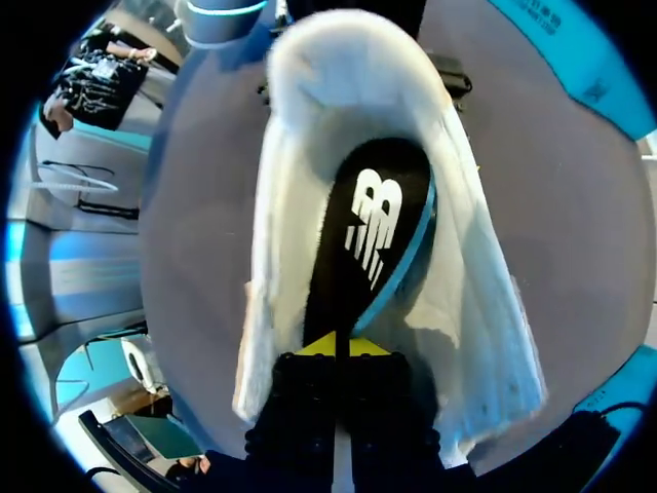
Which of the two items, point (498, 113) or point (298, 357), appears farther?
point (498, 113)

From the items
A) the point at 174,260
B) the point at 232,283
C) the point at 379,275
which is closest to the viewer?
the point at 379,275

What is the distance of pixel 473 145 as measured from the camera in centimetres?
13.3

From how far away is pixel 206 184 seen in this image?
0.188m

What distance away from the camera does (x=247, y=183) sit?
17.5cm

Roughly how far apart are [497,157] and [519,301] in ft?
0.384

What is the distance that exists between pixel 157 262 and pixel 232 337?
16.0 cm

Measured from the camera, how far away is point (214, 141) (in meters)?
0.187

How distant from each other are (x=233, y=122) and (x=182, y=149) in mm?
95

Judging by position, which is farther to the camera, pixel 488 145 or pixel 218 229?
pixel 218 229

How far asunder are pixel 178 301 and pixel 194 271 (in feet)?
0.186

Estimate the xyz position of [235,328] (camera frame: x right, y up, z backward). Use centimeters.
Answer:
(-10.3, -7.3, -18.1)

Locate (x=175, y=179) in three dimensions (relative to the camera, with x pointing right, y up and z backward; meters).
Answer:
(-0.215, 0.094, -0.203)

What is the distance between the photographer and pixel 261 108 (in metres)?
0.174

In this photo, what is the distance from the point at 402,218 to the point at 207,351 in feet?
0.788

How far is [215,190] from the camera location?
18.5 cm

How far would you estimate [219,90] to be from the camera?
0.625 feet

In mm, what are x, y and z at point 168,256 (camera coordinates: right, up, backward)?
(-216, -4, -204)

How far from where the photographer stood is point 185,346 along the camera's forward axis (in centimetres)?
20.1

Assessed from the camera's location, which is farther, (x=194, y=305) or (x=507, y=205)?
(x=194, y=305)

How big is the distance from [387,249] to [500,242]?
0.097 m

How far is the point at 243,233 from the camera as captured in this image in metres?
0.176

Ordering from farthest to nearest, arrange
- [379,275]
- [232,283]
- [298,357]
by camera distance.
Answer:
[232,283] → [379,275] → [298,357]
